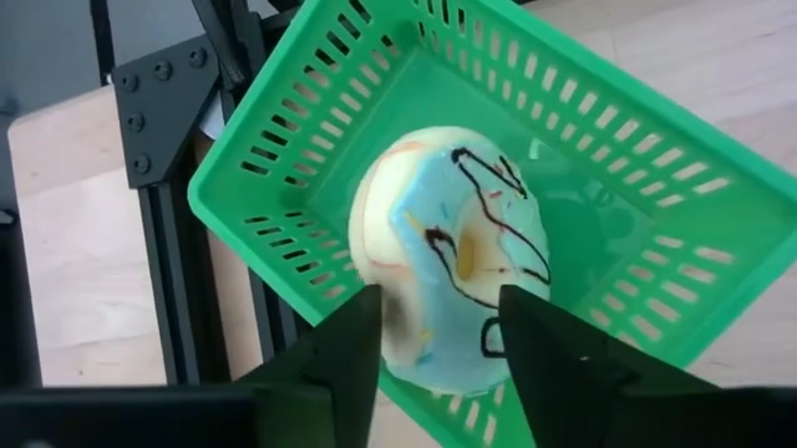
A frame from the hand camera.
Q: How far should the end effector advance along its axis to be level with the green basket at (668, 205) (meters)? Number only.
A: 0.039
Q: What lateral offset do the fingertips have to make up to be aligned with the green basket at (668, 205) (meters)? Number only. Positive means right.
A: 0.084
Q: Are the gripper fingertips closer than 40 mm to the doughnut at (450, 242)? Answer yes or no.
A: Yes.
